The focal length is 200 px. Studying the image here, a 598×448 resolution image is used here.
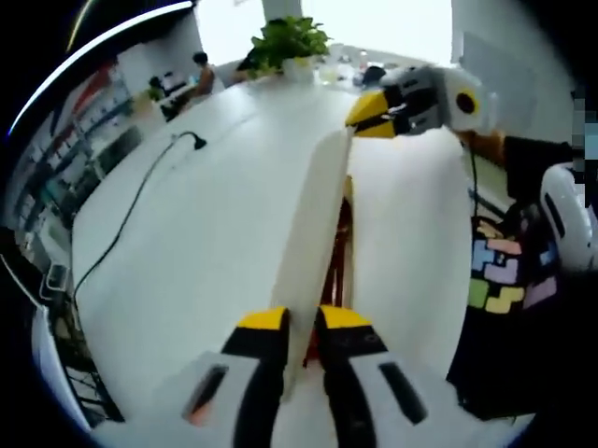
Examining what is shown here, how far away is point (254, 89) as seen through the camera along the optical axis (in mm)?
810

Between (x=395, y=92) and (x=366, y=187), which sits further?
(x=366, y=187)

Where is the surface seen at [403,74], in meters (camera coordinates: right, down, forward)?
(0.102, -0.155, 0.142)

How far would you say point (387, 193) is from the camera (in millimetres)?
267

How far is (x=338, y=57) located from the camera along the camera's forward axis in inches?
44.48

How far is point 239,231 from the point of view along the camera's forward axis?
0.252 meters

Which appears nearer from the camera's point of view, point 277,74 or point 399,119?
point 399,119

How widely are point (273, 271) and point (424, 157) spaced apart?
0.343 m

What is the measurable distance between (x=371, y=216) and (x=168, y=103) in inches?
128.29

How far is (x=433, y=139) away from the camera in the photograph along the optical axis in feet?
1.191

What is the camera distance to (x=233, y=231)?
0.254 m

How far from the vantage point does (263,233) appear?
0.246m

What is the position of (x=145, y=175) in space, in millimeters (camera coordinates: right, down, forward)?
(-466, -136, 415)

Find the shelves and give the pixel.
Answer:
[65,158]

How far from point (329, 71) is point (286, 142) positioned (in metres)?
0.640

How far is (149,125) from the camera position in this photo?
1.659 m

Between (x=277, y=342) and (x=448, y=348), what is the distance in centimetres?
18.7

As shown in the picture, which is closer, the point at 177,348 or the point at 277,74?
the point at 177,348
